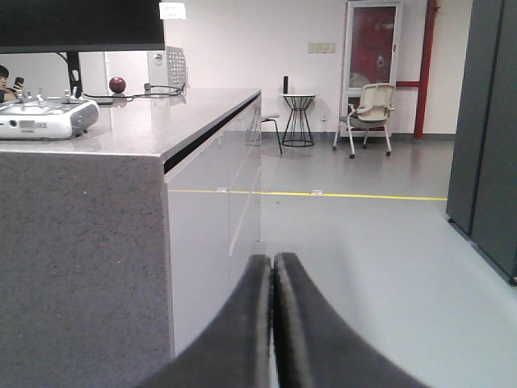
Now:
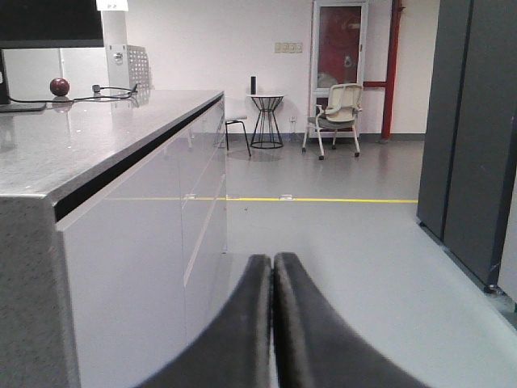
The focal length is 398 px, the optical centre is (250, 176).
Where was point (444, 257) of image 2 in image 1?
[472, 251]
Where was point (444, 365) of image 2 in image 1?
[464, 345]
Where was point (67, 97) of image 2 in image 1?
[123, 94]
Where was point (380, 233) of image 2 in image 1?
[408, 227]
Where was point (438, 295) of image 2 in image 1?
[462, 285]
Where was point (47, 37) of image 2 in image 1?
[119, 43]
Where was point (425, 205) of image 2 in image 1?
[454, 203]
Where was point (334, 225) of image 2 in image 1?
[363, 220]
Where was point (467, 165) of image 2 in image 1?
[495, 162]
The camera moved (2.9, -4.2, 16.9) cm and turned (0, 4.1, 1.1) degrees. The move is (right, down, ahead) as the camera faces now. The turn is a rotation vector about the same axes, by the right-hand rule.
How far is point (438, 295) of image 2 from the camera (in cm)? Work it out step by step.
Same point in image 1: (462, 285)
Lens distortion: small
Without the rotation = (462, 285) rotated by (0, -4.1, -1.1) degrees = (429, 278)
Parallax in y = 278 - 295 = -17 px
Pixels from centre = 278 - 176 = 102 px
Depth = (focal length × move down - pixels from centre × move ahead) / parallax = (398 × (-4.2) - 102 × 16.9) / (-17) = (-1671.6 - 1723.8) / (-17) = -3395.4 / (-17) = 199.7 cm
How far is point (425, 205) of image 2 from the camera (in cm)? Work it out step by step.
Same point in image 1: (454, 203)
Lens distortion: small
Without the rotation = (454, 203) rotated by (0, -4.1, -1.1) degrees = (420, 199)
Parallax in y = 199 - 205 = -6 px, too small to triangulate
Depth by eye ≈ 268.3 cm
